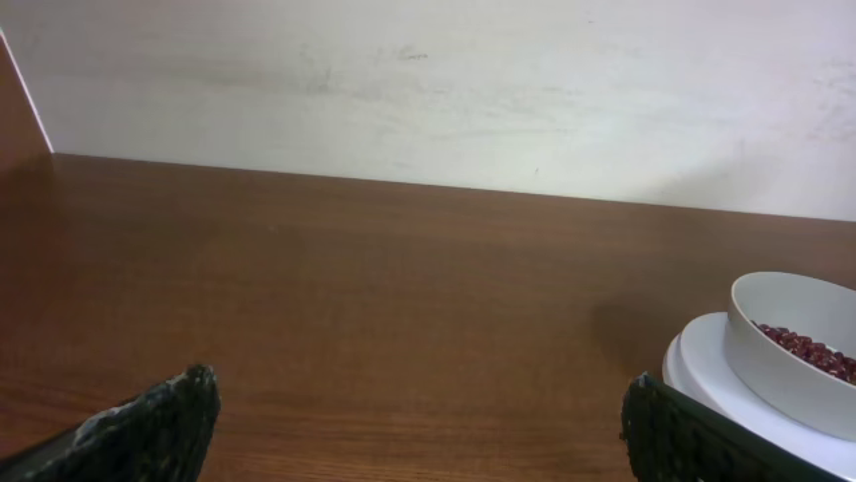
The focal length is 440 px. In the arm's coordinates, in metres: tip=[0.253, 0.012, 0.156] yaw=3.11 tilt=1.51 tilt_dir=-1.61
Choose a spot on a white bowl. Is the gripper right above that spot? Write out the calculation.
White bowl: pixel (800, 303)
Going straight down, the gripper lands: below the picture
Offset right in the picture ≈ 0.275 m
Offset up in the picture ≈ 0.181 m
Picture right, in the arm's axes = (cos(yaw), sin(yaw)) = (cos(3.11), sin(3.11)) = (-1.000, 0.032)
Picture up, in the arm's axes = (-sin(yaw), cos(yaw)) = (-0.032, -1.000)
Move = offset right * picture right + offset up * picture up = 0.275 * (-1.000, 0.032) + 0.181 * (-0.032, -1.000) = (-0.281, -0.172) m
Target = tip + move = (0.253, 0.012) + (-0.281, -0.172) = (-0.028, -0.160) m
Length of the move = sqrt((-0.281)^2 + (-0.172)^2) = 0.329 m
Lined up (within 0.02 m)? 0.329 >= 0.02, so no
